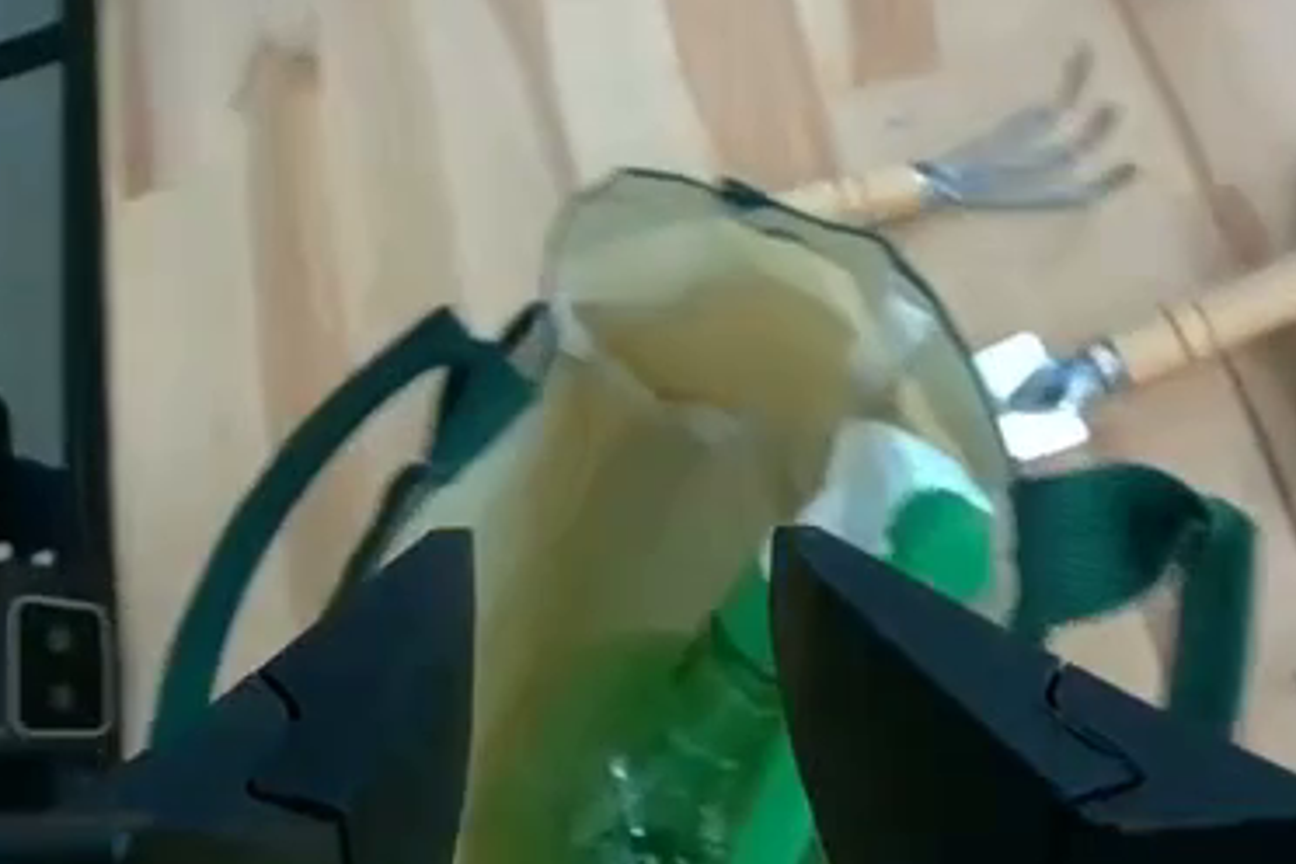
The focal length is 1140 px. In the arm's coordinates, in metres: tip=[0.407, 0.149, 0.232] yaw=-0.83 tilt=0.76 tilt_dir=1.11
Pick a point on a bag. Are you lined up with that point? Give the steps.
Bag: pixel (733, 329)
Where the gripper would land, going straight down: (846, 719)
Offset right in the picture: about -0.007 m
Offset up in the picture: about 0.072 m
Picture right, in the arm's axes = (cos(yaw), sin(yaw)) = (cos(-0.83), sin(-0.83)) = (0.675, -0.738)
Picture up, in the arm's axes = (-sin(yaw), cos(yaw)) = (0.738, 0.675)
Move = offset right * picture right + offset up * picture up = -0.007 * (0.675, -0.738) + 0.072 * (0.738, 0.675) = (0.048, 0.054) m
Goal = tip + move = (0.407, 0.149) + (0.048, 0.054) = (0.455, 0.203) m
Length of the move = sqrt(0.048^2 + 0.054^2) = 0.072 m
Lined up (within 0.02 m)? 0.072 >= 0.02, so no
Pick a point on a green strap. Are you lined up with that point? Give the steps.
Green strap: pixel (1120, 527)
Where the gripper would land, going straight down: (846, 719)
Offset right in the picture: about 0.058 m
Offset up in the picture: about 0.023 m
Picture right, in the arm's axes = (cos(yaw), sin(yaw)) = (cos(-0.83), sin(-0.83)) = (0.675, -0.738)
Picture up, in the arm's axes = (-sin(yaw), cos(yaw)) = (0.738, 0.675)
Move = offset right * picture right + offset up * picture up = 0.058 * (0.675, -0.738) + 0.023 * (0.738, 0.675) = (0.056, -0.027) m
Goal = tip + move = (0.407, 0.149) + (0.056, -0.027) = (0.463, 0.122) m
Length of the move = sqrt(0.056^2 + (-0.027)^2) = 0.062 m
Lined up (within 0.02 m)? 0.062 >= 0.02, so no
